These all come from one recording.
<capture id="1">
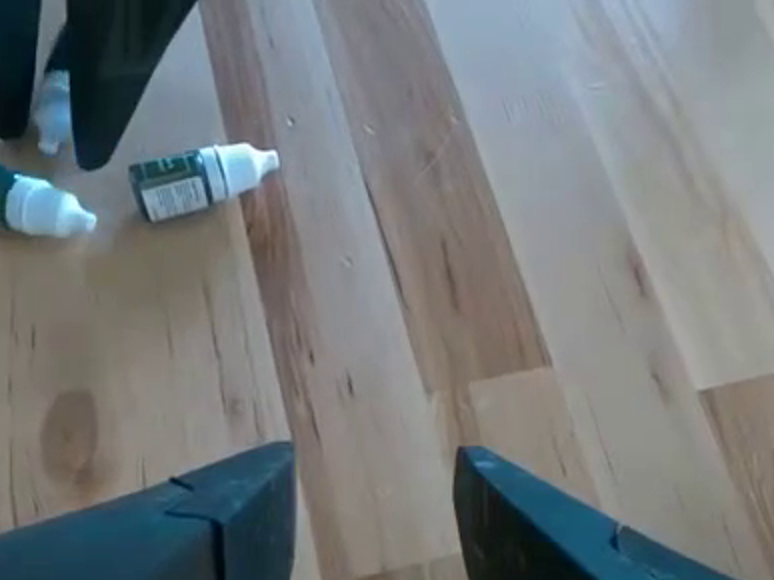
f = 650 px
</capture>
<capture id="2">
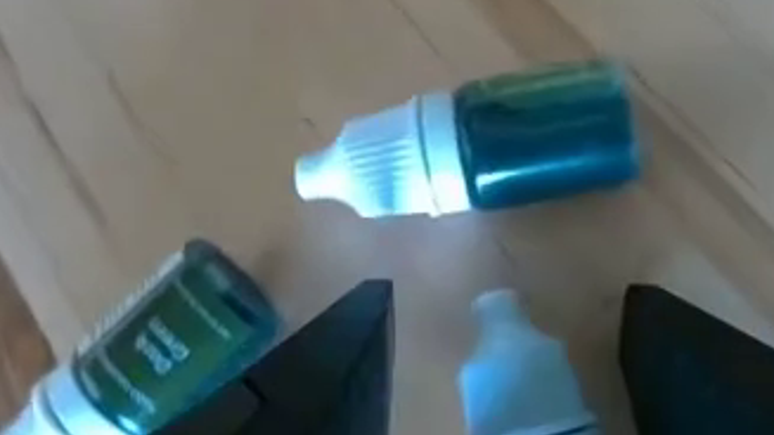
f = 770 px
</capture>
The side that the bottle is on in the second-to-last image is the left.
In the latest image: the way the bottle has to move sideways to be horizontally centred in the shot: left.
